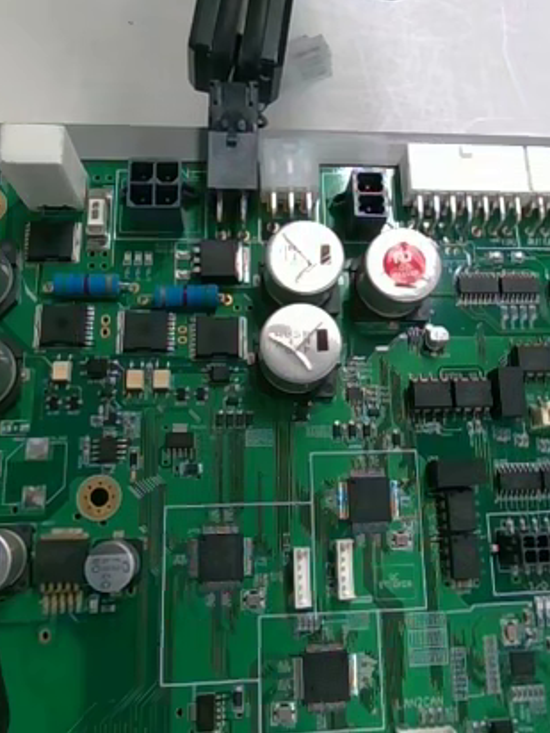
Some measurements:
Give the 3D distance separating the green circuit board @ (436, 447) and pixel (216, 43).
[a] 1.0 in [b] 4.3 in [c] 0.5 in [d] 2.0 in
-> [b] 4.3 in
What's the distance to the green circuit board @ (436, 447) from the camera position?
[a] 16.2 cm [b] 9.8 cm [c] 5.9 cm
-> [a] 16.2 cm
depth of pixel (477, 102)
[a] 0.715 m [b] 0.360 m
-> [b] 0.360 m
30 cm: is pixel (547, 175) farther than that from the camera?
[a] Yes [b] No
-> [b] No
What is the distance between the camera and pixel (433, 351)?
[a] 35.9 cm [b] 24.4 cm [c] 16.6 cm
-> [c] 16.6 cm
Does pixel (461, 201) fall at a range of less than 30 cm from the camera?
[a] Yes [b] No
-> [a] Yes
